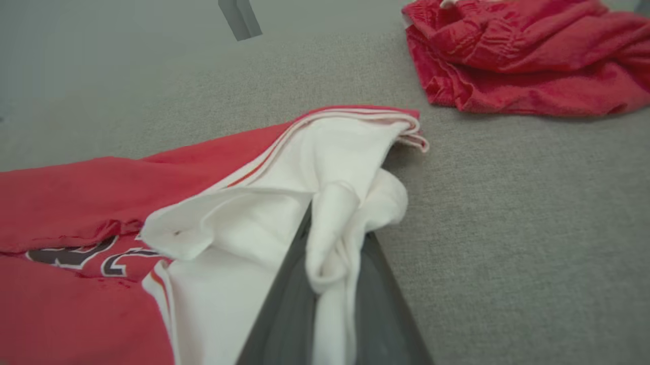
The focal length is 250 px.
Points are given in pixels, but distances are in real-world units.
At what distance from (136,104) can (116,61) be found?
0.605 m

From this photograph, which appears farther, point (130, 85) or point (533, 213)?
point (130, 85)

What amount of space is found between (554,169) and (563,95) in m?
0.053

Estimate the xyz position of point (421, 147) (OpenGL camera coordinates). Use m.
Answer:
(0.062, 0.022, -0.160)

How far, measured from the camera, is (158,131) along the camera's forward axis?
238mm

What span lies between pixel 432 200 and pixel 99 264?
213 mm

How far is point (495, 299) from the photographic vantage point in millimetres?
111

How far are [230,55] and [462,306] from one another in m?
0.347

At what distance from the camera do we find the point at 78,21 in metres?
0.594

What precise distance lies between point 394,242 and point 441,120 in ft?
0.309

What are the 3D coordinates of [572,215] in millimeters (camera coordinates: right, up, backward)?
(125, -17, -122)

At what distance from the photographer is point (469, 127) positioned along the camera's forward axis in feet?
0.539

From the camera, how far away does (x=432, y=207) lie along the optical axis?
140mm

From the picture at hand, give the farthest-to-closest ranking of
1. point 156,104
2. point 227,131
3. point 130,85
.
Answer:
point 130,85 > point 156,104 > point 227,131

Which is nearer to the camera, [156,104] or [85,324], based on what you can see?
[85,324]

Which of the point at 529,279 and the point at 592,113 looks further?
the point at 592,113

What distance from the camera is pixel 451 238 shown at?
0.129 metres

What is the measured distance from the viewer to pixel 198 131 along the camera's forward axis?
0.733ft

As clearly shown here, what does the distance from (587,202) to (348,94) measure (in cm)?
16.7

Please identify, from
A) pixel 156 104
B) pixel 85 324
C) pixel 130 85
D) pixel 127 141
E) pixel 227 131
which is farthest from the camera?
pixel 130 85

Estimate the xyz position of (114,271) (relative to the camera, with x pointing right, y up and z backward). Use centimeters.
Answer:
(-13.3, -5.7, -15.3)

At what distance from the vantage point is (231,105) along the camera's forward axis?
0.236 metres

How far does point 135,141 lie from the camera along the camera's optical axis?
0.778ft
